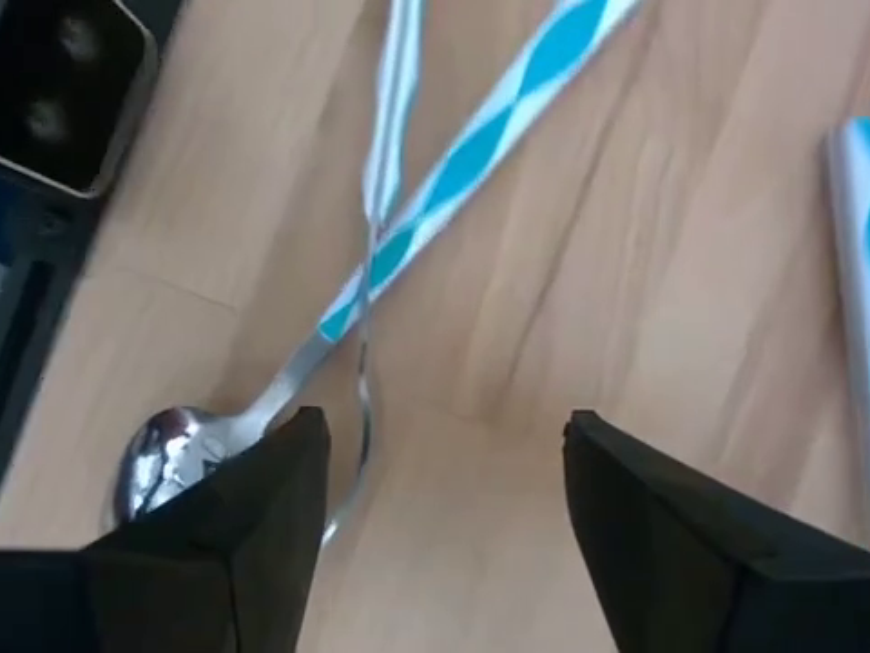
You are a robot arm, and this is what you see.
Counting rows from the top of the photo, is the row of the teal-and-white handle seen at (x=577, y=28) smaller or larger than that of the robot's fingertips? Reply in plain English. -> The row number is smaller for the teal-and-white handle seen at (x=577, y=28).
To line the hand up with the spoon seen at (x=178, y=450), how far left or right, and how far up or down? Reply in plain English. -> The move is 60 millimetres left and 18 millimetres down.
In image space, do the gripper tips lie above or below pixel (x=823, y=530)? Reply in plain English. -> In the frame, the gripper tips are above pixel (x=823, y=530).
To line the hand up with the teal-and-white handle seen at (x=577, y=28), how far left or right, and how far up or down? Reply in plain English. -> The move is 32 millimetres right and 74 millimetres up.
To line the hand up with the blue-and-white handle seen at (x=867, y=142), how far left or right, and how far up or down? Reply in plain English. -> The move is 95 millimetres right and 49 millimetres up.
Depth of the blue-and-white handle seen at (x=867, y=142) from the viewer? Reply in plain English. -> It's 129 millimetres away.
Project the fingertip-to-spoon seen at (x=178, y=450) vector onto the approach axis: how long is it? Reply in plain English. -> 21 millimetres in the pointing direction.
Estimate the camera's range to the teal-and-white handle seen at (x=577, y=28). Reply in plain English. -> Close to 134 millimetres.
